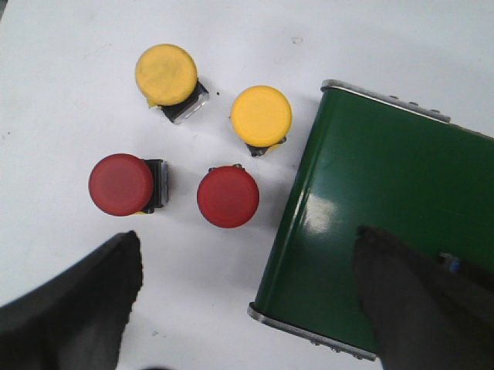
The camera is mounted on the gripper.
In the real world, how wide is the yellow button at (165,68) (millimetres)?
Something like 37 millimetres.
